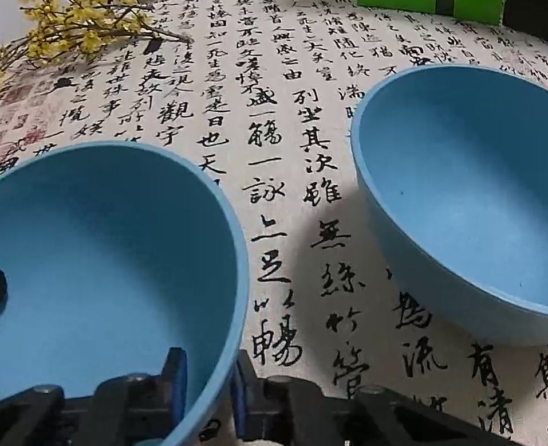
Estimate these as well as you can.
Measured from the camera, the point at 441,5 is 16.7in away.
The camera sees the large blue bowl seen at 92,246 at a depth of 7.0in.
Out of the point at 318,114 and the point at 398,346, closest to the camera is the point at 398,346.
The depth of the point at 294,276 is 8.5in.
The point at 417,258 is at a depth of 5.4in.
